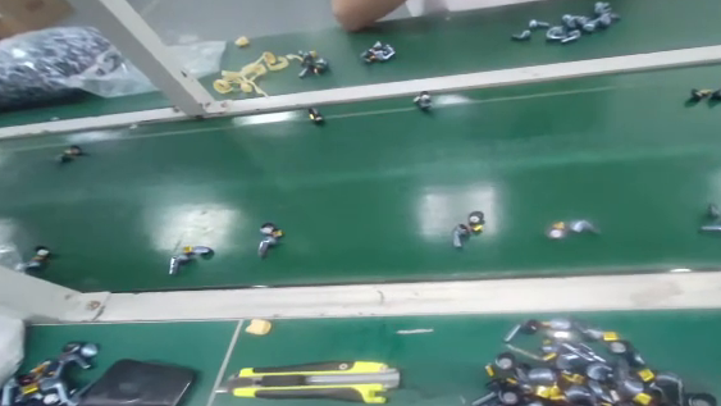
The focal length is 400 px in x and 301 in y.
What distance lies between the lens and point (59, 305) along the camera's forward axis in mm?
469

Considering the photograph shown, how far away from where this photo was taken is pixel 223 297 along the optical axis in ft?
1.371

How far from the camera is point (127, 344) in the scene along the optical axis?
412 millimetres

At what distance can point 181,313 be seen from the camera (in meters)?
0.425

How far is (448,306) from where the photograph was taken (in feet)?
1.068

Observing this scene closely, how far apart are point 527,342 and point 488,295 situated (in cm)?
6.3

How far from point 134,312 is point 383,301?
10.45 inches

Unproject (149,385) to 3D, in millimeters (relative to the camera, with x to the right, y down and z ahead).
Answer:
(-182, 210, 357)

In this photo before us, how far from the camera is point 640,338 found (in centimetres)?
24.4

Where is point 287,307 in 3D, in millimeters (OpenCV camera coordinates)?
(-69, 132, 384)

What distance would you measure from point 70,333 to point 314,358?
279mm

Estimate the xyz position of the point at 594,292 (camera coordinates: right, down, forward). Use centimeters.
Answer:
(19.5, 9.6, 29.2)

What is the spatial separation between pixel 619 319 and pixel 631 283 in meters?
0.048

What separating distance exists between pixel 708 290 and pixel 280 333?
1.219 feet

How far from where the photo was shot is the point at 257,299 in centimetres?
40.1

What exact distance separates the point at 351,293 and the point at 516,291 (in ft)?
0.508

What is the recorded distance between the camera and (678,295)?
26.5cm

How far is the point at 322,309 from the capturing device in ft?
1.205
